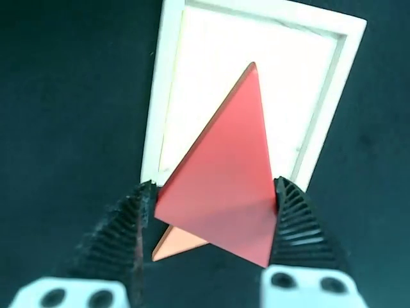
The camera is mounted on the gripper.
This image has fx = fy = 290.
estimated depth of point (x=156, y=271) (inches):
9
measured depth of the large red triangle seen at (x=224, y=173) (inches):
5
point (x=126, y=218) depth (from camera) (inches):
4
